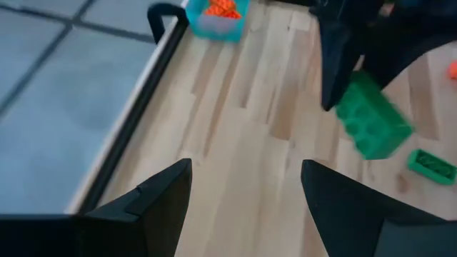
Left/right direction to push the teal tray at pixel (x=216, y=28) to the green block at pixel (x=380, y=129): right.
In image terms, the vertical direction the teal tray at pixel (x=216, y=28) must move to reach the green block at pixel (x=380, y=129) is down.
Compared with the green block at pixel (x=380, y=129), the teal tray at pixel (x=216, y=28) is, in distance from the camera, farther.
